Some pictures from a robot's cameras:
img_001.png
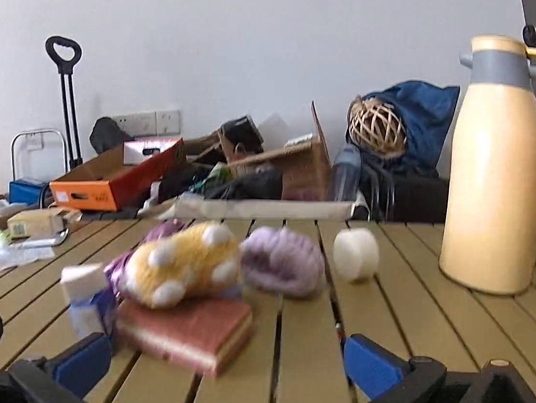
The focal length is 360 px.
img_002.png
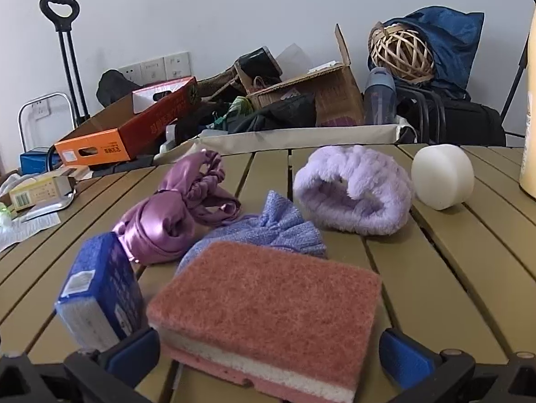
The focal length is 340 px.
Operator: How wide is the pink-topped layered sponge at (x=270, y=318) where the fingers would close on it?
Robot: 6.7 cm
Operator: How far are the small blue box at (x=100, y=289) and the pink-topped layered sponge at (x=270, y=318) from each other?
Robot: 8.3 cm
